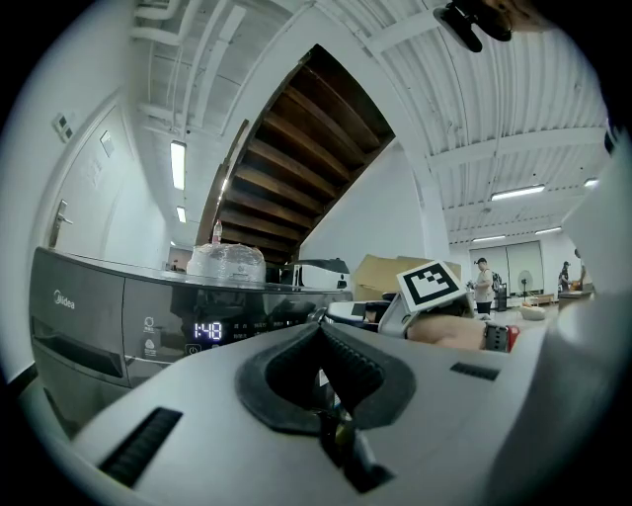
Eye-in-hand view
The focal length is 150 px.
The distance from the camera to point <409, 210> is 1.29 m.
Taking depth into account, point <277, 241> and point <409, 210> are 1.75 m apart.
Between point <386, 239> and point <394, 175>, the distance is 0.74 m.
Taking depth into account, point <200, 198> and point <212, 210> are 1.95 m apart.
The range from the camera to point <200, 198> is 2.72 m.
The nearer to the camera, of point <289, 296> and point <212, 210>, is point <289, 296>.
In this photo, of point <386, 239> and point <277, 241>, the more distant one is point <277, 241>.
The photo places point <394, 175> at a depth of 1.43 m.
